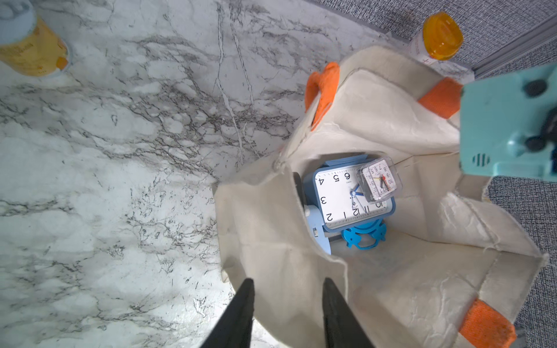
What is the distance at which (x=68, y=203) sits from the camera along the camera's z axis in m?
0.266

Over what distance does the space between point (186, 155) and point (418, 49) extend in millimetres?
525

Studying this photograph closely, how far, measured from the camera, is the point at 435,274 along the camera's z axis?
0.784 feet

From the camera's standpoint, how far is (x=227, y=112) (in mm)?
350

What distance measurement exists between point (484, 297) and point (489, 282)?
1.5cm

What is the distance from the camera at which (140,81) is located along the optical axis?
313 millimetres

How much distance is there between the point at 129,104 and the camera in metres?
0.304

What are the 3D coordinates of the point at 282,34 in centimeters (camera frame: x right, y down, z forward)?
(-0.5, -28.1, 40.8)

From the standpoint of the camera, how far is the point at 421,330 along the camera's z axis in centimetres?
21.4

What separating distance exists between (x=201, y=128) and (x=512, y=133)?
35.7 cm

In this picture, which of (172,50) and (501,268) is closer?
(501,268)

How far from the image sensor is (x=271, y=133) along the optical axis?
0.371 metres

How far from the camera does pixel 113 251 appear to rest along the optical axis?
27.3cm

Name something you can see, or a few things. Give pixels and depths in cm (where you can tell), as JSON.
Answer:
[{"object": "mint-green alarm clock", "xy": [506, 120], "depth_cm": 11.9}, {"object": "small clear clock", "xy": [380, 179]}]

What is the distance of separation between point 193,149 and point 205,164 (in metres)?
0.030

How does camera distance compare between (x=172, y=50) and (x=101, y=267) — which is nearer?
(x=101, y=267)

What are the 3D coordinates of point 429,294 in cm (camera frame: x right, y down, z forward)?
(16.8, 12.7, 22.6)

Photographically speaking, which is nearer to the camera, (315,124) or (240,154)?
(315,124)
